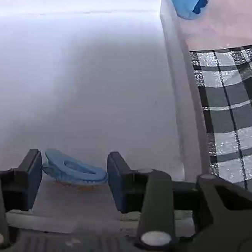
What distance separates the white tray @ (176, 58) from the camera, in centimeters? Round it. I'd estimate 22 cm.
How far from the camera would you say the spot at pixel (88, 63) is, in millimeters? It's 233 mm away.
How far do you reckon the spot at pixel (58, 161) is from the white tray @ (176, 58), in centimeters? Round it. It's about 12 cm.
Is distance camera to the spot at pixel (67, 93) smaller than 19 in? yes
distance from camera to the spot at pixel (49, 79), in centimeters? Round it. Roughly 22 cm from the viewpoint.
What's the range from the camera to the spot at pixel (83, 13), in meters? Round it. About 0.27 m from the camera.
